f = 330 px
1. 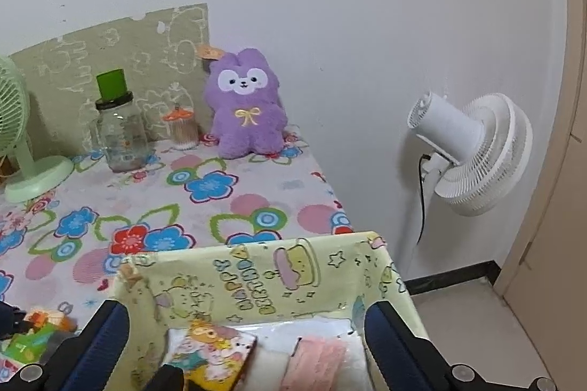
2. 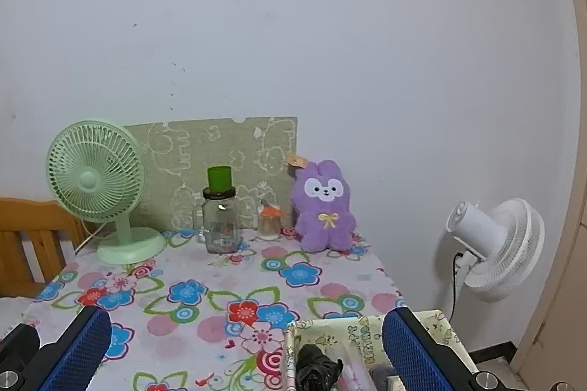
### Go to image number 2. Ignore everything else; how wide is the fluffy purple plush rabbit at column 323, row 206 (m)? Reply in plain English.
I'd put it at 0.128 meters.

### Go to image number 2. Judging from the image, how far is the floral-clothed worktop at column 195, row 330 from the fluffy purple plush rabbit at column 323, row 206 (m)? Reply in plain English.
Around 0.386 meters.

